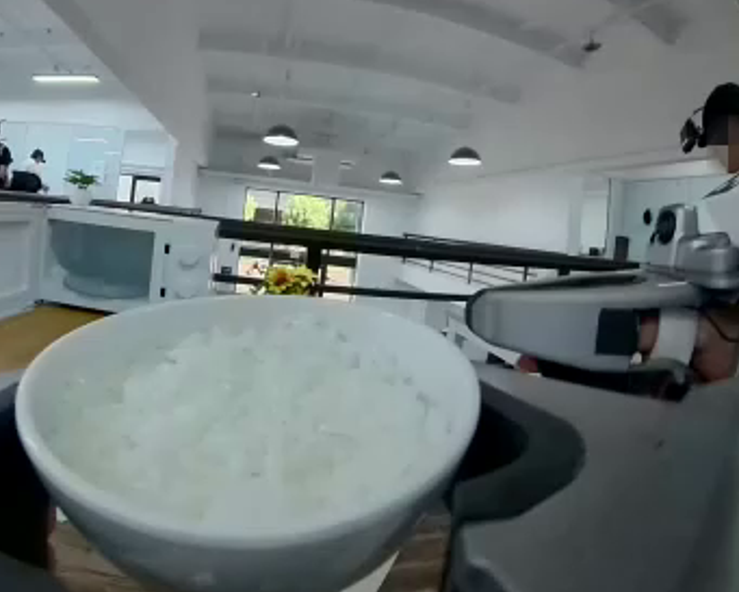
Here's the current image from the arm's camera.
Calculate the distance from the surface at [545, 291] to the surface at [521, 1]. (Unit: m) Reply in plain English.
Close to 4.60 m.
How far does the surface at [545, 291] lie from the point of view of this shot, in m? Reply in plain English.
0.16 m, roughly.
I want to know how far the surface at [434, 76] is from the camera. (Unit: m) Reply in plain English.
It's roughly 4.43 m from the lens.
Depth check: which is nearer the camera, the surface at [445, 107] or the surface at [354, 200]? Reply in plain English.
The surface at [445, 107] is the nearer one.
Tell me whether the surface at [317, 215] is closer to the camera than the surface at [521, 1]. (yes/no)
no
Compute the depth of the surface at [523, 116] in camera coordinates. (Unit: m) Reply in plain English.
Estimated at 5.17 m.
